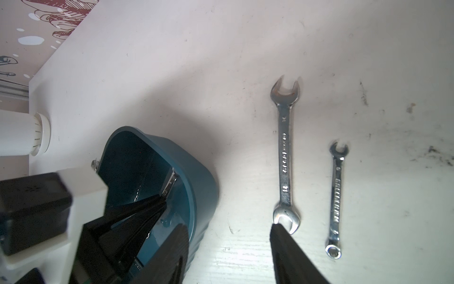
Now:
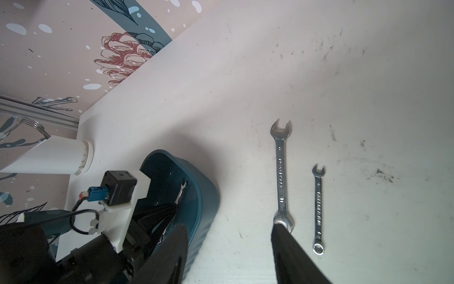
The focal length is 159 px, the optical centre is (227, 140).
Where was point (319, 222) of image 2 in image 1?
[336, 218]
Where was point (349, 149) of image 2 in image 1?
[387, 118]
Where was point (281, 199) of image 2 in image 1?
[285, 188]
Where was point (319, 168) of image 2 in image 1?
[340, 145]
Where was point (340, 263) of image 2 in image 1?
[361, 269]
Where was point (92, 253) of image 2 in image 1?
moved
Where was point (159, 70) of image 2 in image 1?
[116, 13]
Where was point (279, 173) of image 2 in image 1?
[281, 153]
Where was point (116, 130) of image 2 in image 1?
[73, 99]
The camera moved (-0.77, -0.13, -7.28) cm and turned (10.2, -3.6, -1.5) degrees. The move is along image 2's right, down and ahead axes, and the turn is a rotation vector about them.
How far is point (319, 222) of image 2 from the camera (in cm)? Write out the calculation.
In image 1: (336, 218)
Lens distortion: small, but non-square pixels can throw off triangulation
Depth ≈ 19.9 cm
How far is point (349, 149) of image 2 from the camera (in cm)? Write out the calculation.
In image 1: (387, 118)
Lens distortion: small
Without the rotation = (387, 118) rotated by (-10.2, 3.6, 1.5) degrees = (407, 151)
Shift in x = 407 - 349 = 58 px
Pixels from centre = 407 - 227 = 180 px
Depth = (focal length * move right - pixels from centre * move ahead) / shift = (159 * (-0.77) - 180 * (-7.28)) / 58 = (-122.43 - (-1310.4)) / 58 = 1187.97 / 58 = 20.5 cm
